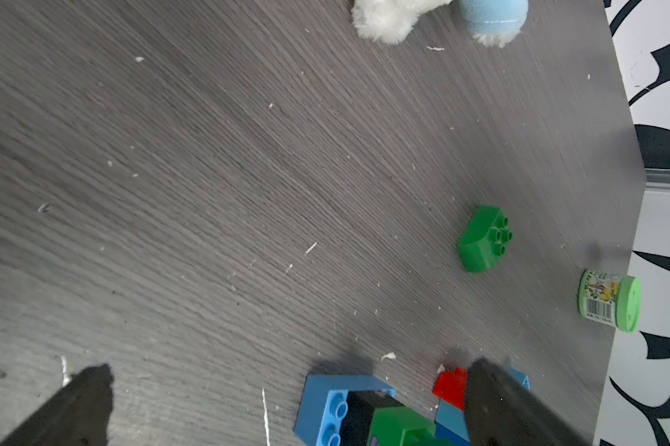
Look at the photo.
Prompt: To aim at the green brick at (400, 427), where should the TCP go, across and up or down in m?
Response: 0.059 to the right, 0.112 down

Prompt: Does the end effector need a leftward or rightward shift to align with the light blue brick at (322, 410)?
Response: right

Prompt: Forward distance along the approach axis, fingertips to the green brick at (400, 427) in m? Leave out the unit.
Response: 0.059

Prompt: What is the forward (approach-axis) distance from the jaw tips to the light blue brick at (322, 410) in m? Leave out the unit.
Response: 0.074

